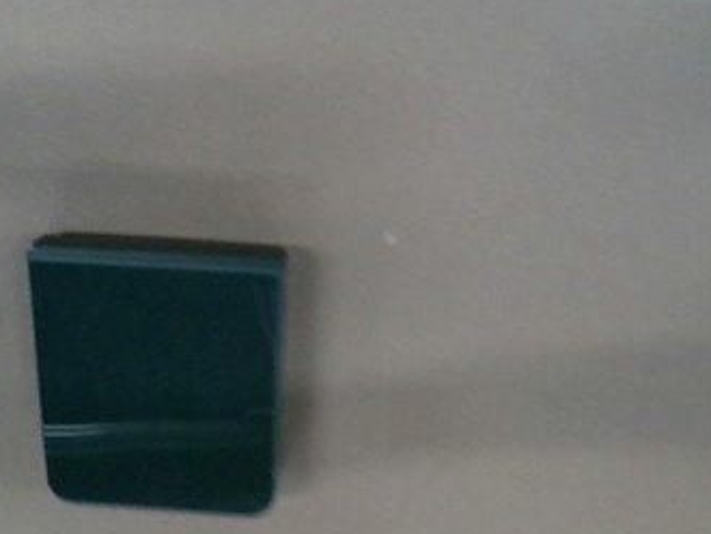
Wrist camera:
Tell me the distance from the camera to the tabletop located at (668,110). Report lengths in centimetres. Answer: 23 cm.
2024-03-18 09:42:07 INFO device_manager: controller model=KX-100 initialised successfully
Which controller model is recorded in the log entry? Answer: The recorded controller model is KX-100.
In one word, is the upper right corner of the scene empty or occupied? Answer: Empty
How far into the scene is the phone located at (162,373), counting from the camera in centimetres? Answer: 24 cm.
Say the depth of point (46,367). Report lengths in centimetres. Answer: 24 cm.
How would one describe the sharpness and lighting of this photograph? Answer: Soft focus and dim lighting
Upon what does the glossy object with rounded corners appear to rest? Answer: A plain greyish-beige surface
